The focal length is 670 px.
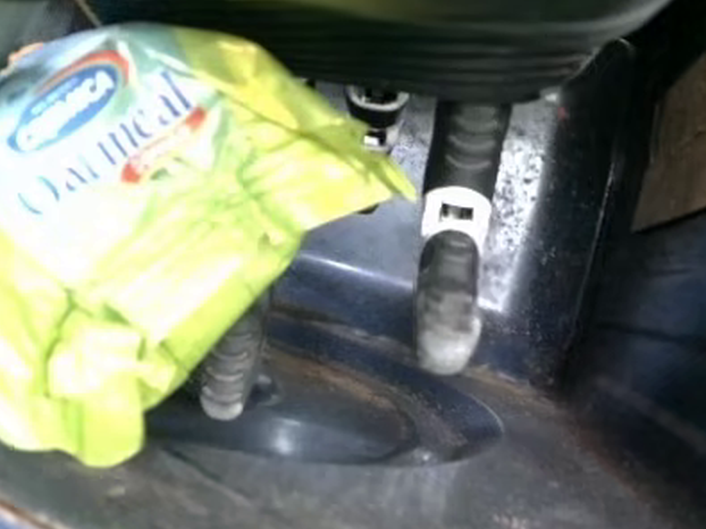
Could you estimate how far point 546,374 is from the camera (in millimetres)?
344

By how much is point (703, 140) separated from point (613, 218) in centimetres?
11.3

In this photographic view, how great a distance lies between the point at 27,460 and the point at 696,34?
25.4 centimetres

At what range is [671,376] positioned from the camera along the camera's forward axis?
0.19m

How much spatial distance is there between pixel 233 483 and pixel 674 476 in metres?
0.12

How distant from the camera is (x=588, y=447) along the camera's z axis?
20.5cm

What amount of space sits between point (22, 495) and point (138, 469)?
24mm

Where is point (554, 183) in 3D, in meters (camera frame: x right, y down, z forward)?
(0.112, -0.044, 0.357)

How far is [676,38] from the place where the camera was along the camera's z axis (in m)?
0.26

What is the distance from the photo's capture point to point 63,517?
0.07m

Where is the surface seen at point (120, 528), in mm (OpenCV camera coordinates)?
(-28, 32, 74)

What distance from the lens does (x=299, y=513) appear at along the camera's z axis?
9.6 centimetres

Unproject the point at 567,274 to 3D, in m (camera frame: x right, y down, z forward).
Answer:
(0.115, 0.006, 0.347)

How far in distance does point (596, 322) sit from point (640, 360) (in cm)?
8.2

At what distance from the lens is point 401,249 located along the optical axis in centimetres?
36.4

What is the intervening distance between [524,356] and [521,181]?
97 millimetres

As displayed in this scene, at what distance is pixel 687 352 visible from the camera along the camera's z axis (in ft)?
0.59

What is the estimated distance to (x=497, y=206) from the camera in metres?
0.37
